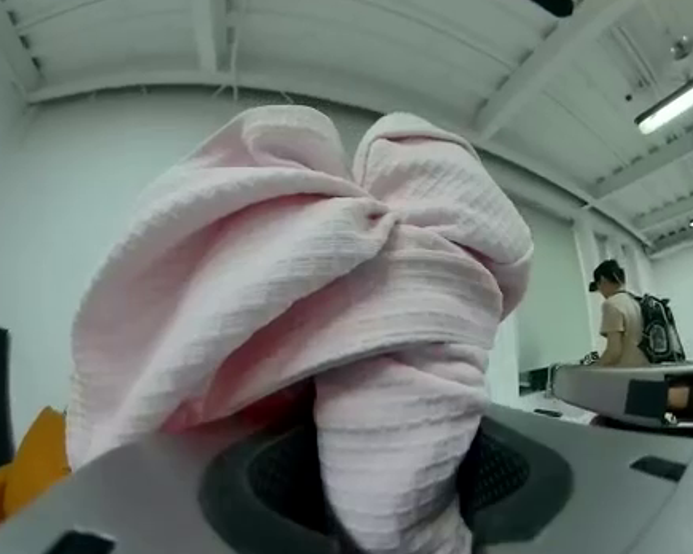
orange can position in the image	No orange can in this image.
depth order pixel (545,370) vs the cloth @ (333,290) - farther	Pixel (545,370).
